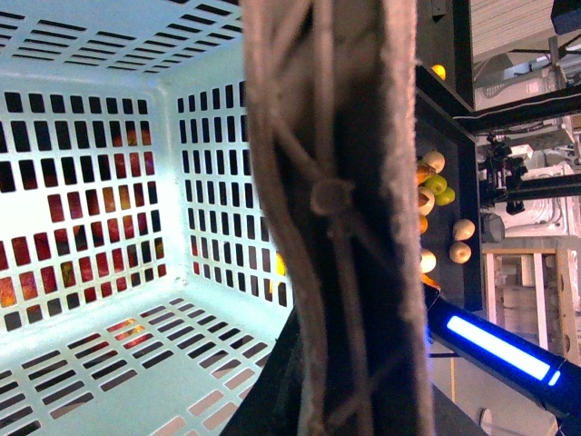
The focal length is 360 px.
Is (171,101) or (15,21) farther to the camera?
(171,101)

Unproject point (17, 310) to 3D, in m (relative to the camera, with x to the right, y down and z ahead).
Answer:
(-0.208, 0.066, 0.273)

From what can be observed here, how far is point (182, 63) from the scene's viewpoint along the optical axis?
0.925 feet

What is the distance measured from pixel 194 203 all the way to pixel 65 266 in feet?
0.39

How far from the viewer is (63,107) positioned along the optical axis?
0.891 ft

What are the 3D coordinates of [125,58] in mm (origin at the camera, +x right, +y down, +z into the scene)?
(-118, -118, 258)

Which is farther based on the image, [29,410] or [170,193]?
[170,193]

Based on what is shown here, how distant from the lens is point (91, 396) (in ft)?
0.80

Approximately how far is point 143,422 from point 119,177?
0.635 ft

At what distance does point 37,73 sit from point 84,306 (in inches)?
7.29

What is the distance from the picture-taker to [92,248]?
305 millimetres

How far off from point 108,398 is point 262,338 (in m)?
0.12

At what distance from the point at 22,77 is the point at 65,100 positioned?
0.094 feet

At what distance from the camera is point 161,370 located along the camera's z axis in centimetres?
26.7

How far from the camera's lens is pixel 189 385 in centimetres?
25.3

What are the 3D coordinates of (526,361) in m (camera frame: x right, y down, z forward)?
(0.226, 0.133, 0.344)

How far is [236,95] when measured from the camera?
27.2cm

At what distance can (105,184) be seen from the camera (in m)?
0.30

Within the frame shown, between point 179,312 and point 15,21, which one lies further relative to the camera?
point 179,312

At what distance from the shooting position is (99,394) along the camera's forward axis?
0.24 metres

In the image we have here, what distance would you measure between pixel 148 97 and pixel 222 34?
0.12 meters
